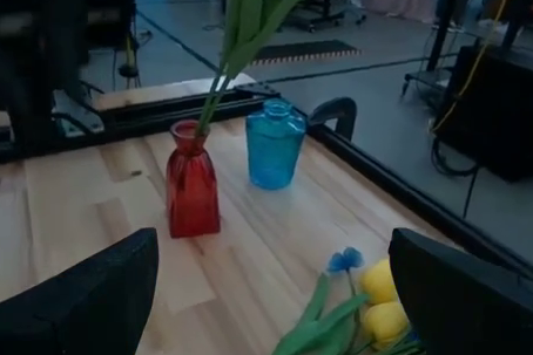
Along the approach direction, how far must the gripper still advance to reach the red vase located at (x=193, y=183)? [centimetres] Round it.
24 centimetres
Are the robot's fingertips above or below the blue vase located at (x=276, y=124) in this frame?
Below
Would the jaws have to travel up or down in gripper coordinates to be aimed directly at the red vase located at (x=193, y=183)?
Down
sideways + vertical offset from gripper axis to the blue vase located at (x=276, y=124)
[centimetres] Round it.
3 centimetres right / 4 centimetres down
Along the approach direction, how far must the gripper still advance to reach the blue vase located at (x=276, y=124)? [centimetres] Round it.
32 centimetres
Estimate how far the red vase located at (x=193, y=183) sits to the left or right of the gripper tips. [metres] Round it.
0.06 metres left
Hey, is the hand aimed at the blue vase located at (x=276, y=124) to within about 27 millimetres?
No
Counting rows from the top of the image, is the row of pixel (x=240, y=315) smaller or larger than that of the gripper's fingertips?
Larger
